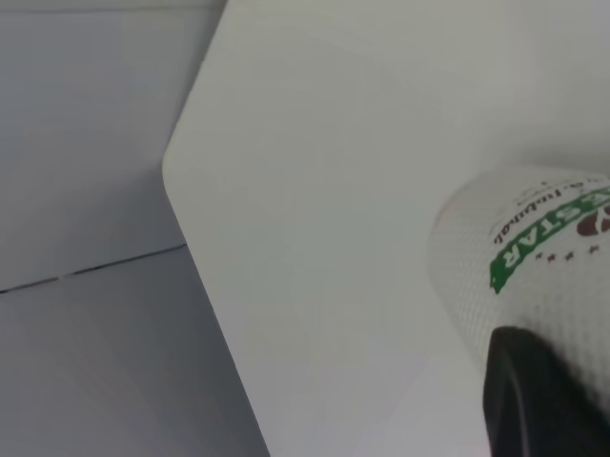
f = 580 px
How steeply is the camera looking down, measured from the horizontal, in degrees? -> ~33 degrees.
